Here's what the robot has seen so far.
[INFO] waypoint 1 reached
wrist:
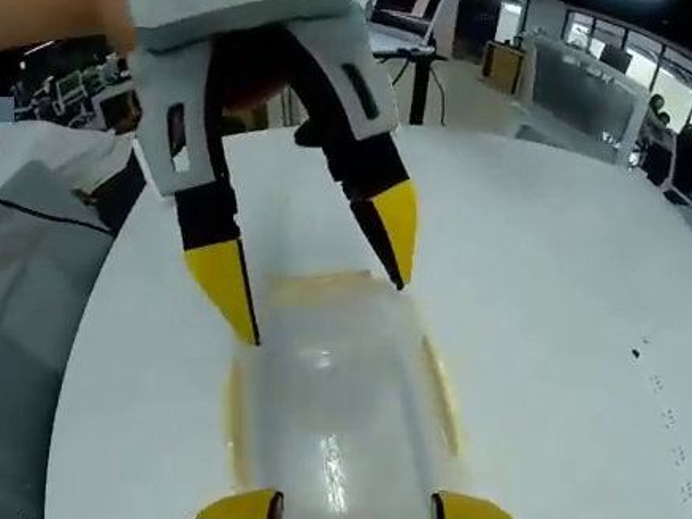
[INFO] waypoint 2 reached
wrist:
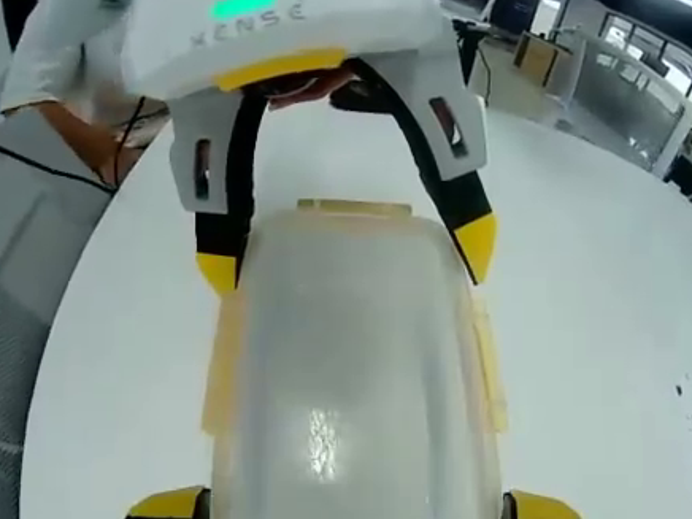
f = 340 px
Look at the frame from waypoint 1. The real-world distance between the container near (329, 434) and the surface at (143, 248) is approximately 11.8 in.
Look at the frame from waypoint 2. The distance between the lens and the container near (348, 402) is 6.0 in.
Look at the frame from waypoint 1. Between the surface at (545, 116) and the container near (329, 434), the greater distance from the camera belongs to the surface at (545, 116).
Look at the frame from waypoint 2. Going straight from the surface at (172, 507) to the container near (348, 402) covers 3.9 in.
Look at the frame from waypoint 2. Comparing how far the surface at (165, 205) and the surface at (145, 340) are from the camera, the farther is the surface at (165, 205).
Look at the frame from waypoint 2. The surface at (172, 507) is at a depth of 2.8 in.
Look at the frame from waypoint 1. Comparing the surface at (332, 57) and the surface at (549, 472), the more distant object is the surface at (549, 472).
